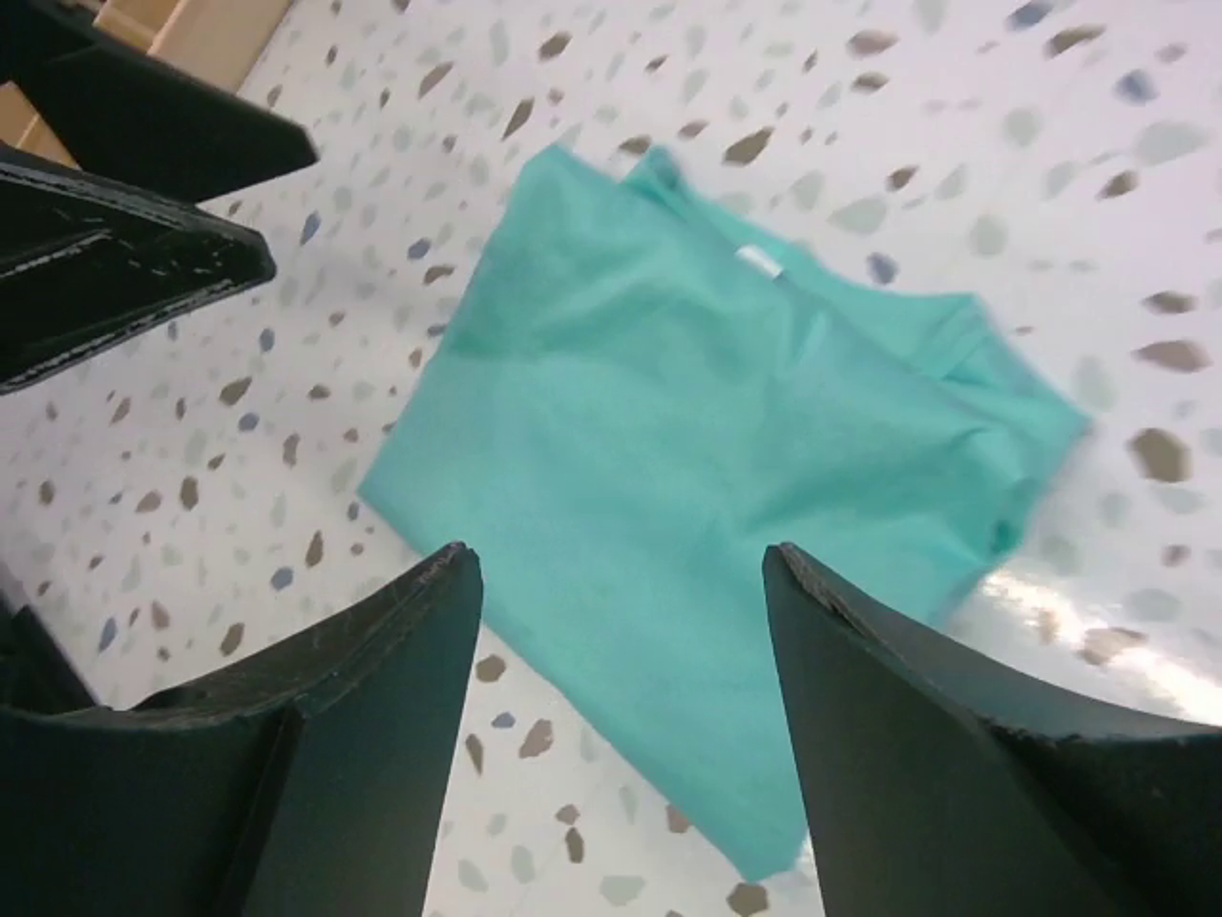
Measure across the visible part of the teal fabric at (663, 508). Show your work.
True size ~ 20.6 cm
Edges: (545, 677), (828, 274)
Size in the image = sqrt((828 - 545)**2 + (677 - 274)**2) = 492 px
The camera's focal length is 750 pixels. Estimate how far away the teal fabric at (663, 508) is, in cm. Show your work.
Depth = focal length * true size / size in the image = 750 * 20.6 / 492 = 31.4 cm
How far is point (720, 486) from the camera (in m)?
0.30
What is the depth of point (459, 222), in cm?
41.3
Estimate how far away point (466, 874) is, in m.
0.33
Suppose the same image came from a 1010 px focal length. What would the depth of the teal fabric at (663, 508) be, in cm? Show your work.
Depth = focal length * true size / size in the image = 1010 * 20.6 / 492 = 42.3 cm
